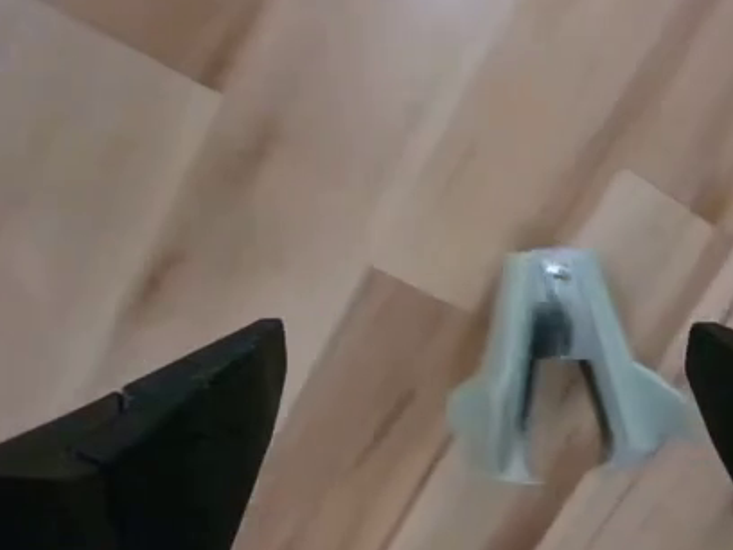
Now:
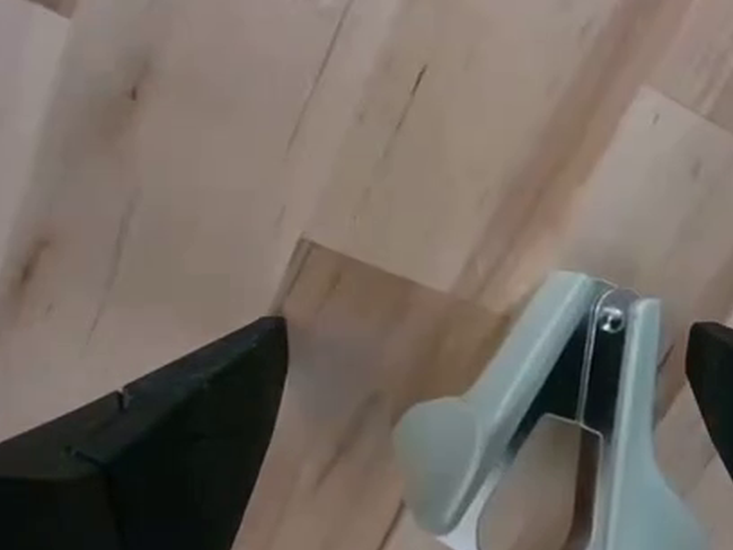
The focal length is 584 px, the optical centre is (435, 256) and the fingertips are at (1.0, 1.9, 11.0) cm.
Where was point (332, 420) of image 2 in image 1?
[374, 416]
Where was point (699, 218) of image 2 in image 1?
[657, 263]
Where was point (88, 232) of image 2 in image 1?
[208, 255]
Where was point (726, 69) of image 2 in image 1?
[679, 161]
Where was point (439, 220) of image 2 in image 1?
[471, 256]
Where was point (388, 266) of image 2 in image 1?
[433, 291]
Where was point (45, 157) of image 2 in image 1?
[185, 196]
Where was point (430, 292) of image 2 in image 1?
[459, 311]
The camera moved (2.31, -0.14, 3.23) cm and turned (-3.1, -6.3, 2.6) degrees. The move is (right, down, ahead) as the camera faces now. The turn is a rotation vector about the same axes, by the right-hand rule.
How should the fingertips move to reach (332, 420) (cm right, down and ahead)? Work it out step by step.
In image 1: (374, 416)
Lens distortion: small
Without the rotation = (374, 416) rotated by (3.1, 6.3, -2.6) degrees = (445, 383)
Shift in x = 445 - 332 = 113 px
Pixels from centre = 445 - 435 = 10 px
Depth = (focal length × move right - pixels from centre × move ahead) / shift = (584 × 2.31 - 10 × 3.23) / 113 = (1349.04 - 32.3) / 113 = 1316.74 / 113 = 11.7 cm
Right of the camera = (x - centre x) × depth / focal length = (332 - 435) × 11.7 / 584 = -2.1 cm
Down from the camera = (y - centre y) × depth / focal length = (420 - 256) × 11.7 / 584 = 3.3 cm
From the fingertips = (right, down, depth) - fingertips = (-2.1, 3.3, 11.7) - (1.0, 1.9, 11.0) = (-3.1, 1.4, 0.7) cm
Is that point where the fingertips would close? maybe
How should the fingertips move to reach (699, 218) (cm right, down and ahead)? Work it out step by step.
In image 1: (657, 263)
Lens distortion: small
Without the rotation = (657, 263) rotated by (3.1, 6.3, -2.6) degrees = (734, 219)
Shift in x = 734 - 699 = 35 px
Pixels from centre = 734 - 435 = 299 px
Depth = (focal length × move right - pixels from centre × move ahead) / shift = (584 × 2.31 - 299 × 3.23) / 35 = (1349.04 - 965.77) / 35 = 383.27 / 35 = 11.0 cm
Right of the camera = (x - centre x) × depth / focal length = (699 - 435) × 11.0 / 584 = 5.0 cm
Down from the camera = (y - centre y) × depth / focal length = (218 - 256) × 11.0 / 584 = -0.7 cm
From the fingertips = (right, down, depth) - fingertips = (5.0, -0.7, 11.0) - (1.0, 1.9, 11.0) = (4.0, -2.6, 0.0) cm
Is that point where the fingertips would close? no
